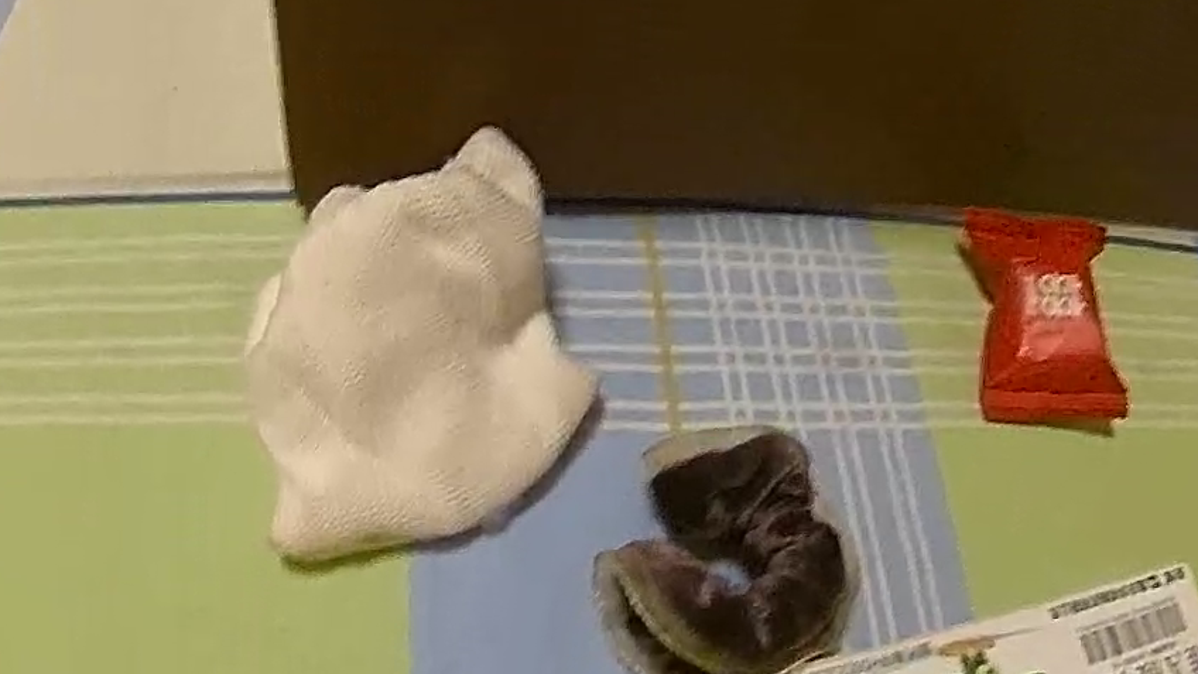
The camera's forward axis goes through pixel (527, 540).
Q1. With the camera at the origin and axes x right, y down, z forward, what are the coordinates of the dark velvet scrunchie in m?
A1. (0.051, 0.020, 0.222)

Q2. Roughly where is the white sock relative to the camera, in m? Use x right, y down, z forward for the axes and give x, y, z.
A2. (-0.020, -0.030, 0.233)

Q3. Tell me the x, y and z of the red snack packet as seen from the camera, in m, with x right, y down, z forward.
A3. (0.162, -0.049, 0.276)

